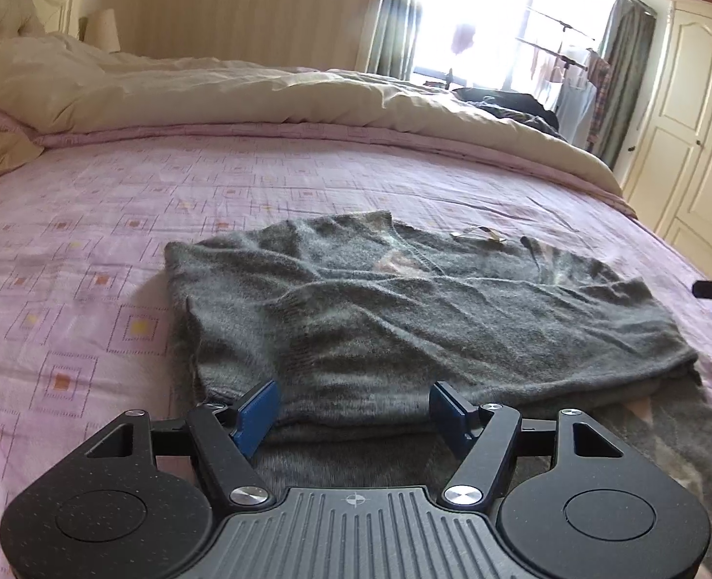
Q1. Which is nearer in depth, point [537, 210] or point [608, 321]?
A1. point [608, 321]

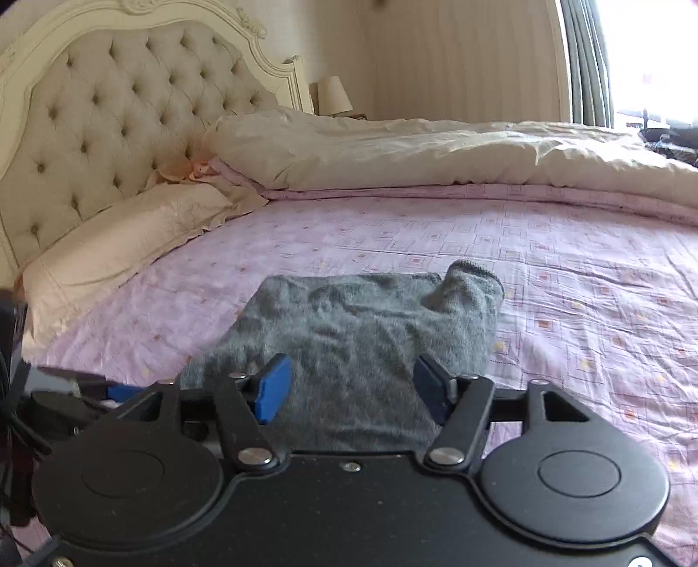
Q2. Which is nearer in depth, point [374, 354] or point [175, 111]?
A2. point [374, 354]

